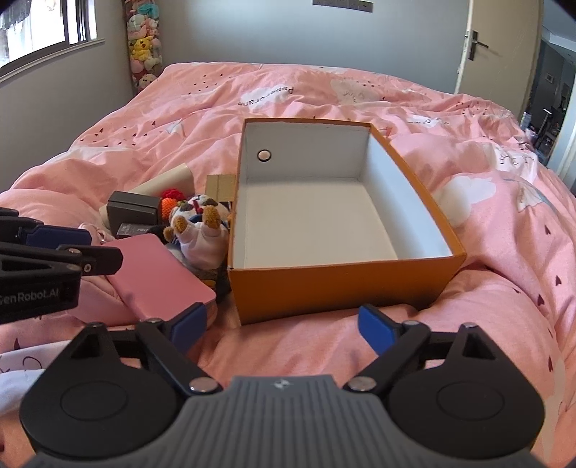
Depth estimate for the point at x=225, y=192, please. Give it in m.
That's 0.358 m.
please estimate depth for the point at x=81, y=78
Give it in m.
1.121 m.
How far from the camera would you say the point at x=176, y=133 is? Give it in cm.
I'd say 55.7 cm.
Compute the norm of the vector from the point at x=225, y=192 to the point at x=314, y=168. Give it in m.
They're about 0.189 m apart.
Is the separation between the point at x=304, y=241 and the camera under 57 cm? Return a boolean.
true
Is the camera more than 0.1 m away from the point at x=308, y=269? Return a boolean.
true
